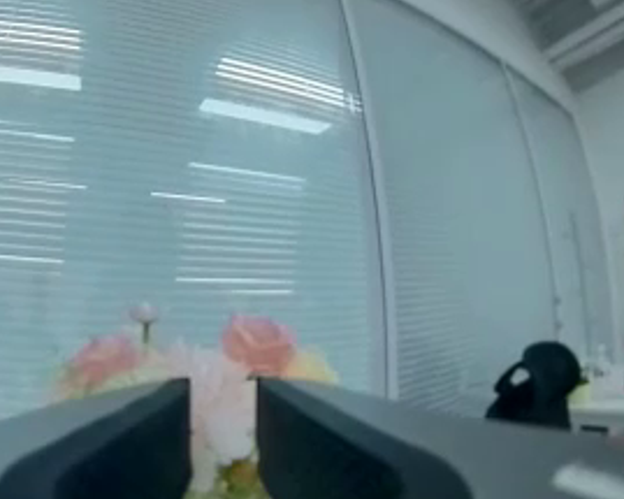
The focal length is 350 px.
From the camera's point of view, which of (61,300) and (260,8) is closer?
(61,300)

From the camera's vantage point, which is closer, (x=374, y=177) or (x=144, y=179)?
(x=144, y=179)

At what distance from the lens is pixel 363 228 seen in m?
0.943

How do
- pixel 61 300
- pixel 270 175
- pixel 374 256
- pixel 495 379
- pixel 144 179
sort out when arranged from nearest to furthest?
pixel 61 300 < pixel 144 179 < pixel 270 175 < pixel 374 256 < pixel 495 379

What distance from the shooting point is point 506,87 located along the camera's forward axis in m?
1.694

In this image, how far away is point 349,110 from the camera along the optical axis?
988 mm

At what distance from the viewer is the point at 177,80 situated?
69.7 centimetres

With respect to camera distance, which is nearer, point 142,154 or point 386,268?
point 142,154

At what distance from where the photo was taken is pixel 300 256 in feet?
2.688

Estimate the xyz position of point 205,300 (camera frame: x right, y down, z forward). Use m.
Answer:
(-0.207, 0.105, 0.673)

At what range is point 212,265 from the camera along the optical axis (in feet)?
2.267

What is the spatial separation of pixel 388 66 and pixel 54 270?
117.5 cm

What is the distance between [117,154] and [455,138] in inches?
46.05

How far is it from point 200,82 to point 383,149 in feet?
1.857

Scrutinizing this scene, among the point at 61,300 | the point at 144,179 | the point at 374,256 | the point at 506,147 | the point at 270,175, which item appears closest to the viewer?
the point at 61,300

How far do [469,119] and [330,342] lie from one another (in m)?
1.085

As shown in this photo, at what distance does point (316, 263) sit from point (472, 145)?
2.959ft

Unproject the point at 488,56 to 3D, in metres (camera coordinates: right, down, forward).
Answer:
(0.947, -0.936, 1.644)

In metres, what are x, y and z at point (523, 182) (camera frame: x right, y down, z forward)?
(0.970, -0.281, 1.559)

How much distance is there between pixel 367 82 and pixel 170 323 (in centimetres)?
91.4

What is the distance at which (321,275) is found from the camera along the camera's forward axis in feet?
2.777

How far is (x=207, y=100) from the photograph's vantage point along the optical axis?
735 mm

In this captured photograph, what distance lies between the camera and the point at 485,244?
1.277 meters
